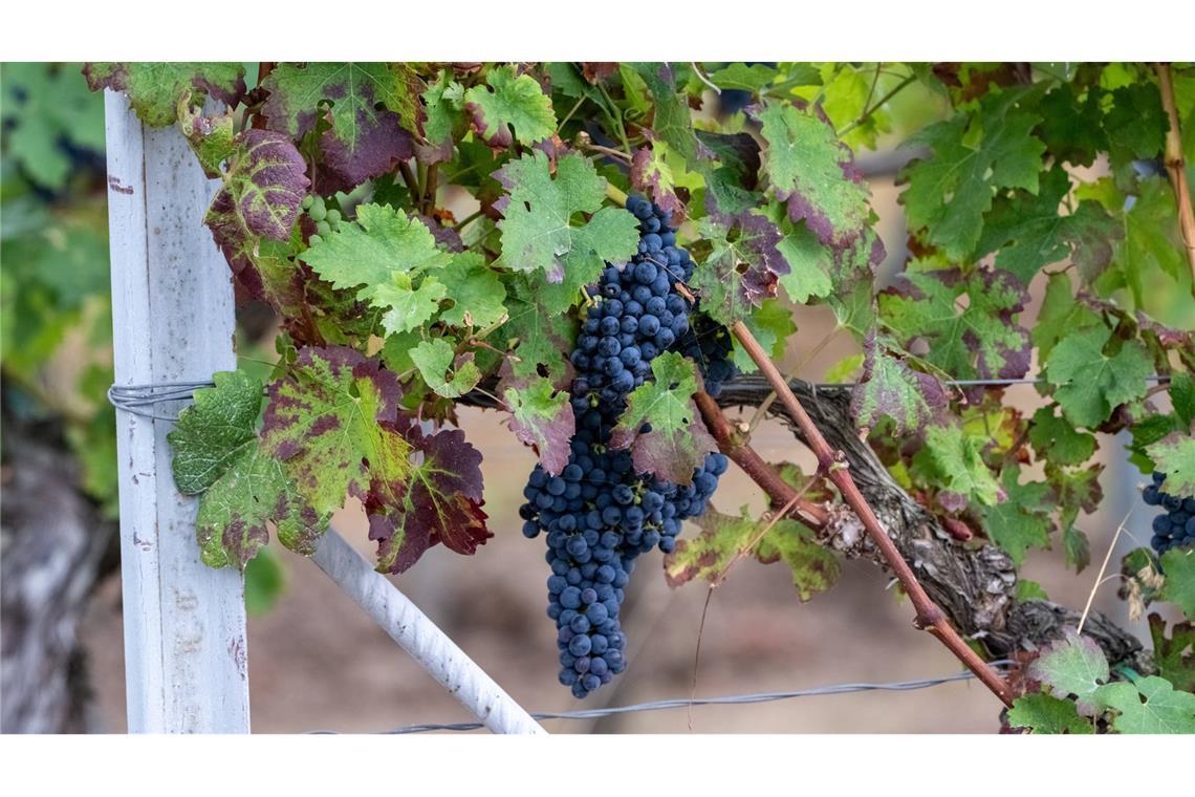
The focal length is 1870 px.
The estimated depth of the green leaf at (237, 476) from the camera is 94.1 cm.
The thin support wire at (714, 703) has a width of 0.3 cm.
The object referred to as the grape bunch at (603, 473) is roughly 26.7 cm long.
